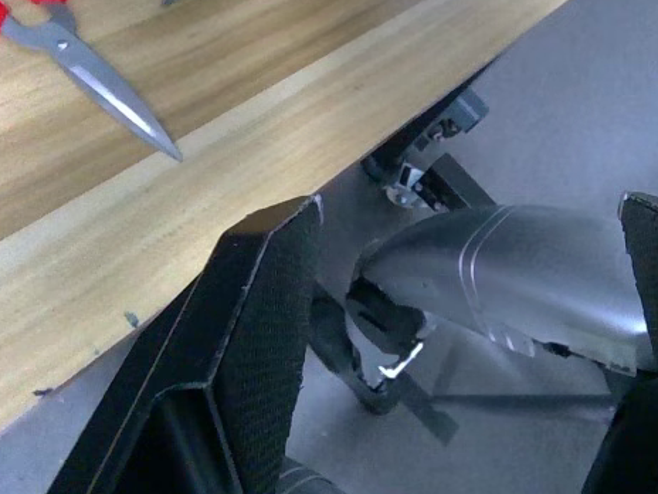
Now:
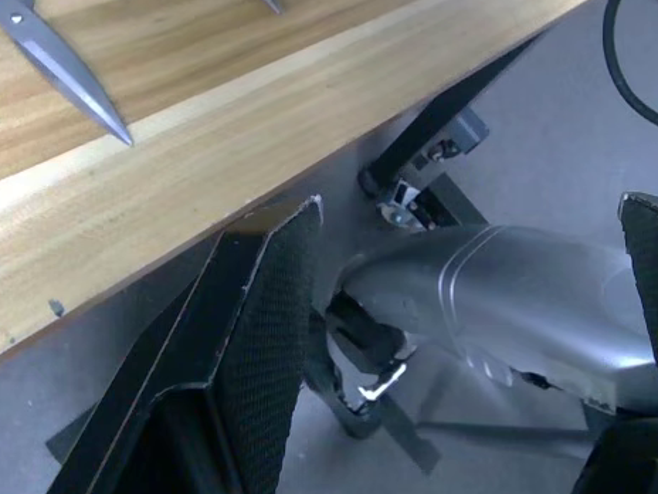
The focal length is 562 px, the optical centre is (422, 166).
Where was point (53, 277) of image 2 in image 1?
[125, 290]
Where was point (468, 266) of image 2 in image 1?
[486, 247]
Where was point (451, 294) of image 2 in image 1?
[472, 274]
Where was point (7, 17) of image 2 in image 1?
[54, 44]
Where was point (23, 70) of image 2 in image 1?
[73, 94]
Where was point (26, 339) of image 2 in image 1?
[108, 350]
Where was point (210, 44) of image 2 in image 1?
[242, 56]
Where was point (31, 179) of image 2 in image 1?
[93, 199]
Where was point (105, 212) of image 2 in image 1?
[164, 225]
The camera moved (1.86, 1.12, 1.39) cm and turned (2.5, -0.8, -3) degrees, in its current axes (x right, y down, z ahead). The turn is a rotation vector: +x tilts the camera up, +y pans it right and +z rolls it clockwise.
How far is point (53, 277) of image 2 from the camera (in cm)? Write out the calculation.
Match in image 1: (125, 290)
Lens distortion: too large to triangulate
Depth: about 19.8 cm
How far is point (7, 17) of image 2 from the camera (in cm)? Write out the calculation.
Match in image 1: (54, 44)
Lens distortion: too large to triangulate
Depth: about 22.0 cm
